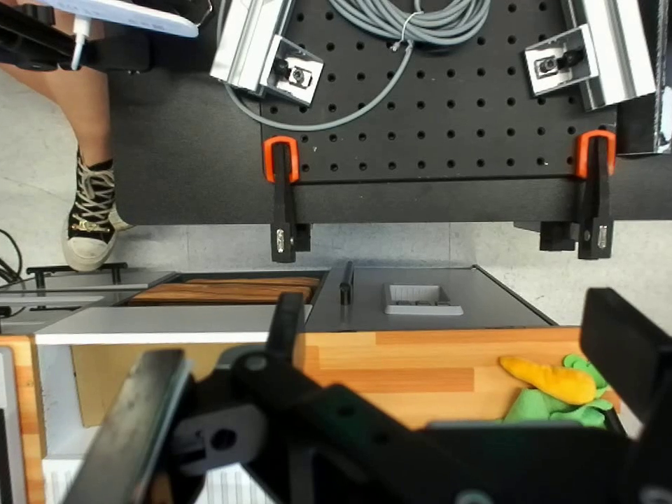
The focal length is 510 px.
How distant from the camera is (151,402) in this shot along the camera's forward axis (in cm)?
10.0

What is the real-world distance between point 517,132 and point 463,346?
261 millimetres

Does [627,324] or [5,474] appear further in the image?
[5,474]

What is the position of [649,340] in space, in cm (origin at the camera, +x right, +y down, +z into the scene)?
(7.8, 2.2, 12.4)

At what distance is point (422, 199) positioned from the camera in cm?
46.4

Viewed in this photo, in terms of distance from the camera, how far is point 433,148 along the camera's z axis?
0.449 meters

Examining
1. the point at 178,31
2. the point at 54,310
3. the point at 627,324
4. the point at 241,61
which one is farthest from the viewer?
the point at 54,310

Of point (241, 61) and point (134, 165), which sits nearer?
point (241, 61)

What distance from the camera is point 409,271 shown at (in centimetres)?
104.9

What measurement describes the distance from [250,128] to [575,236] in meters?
0.314

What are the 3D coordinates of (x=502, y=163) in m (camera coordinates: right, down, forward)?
(0.147, -0.078, 0.447)

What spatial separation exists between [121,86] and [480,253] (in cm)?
83.5

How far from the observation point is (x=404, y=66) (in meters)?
0.437

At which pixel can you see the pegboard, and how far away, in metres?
(464, 148), 0.447 metres

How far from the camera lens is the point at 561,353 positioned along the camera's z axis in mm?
577

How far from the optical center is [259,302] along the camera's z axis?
2.791ft

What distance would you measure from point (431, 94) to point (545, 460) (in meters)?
0.400

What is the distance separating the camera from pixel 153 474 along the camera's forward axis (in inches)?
3.32
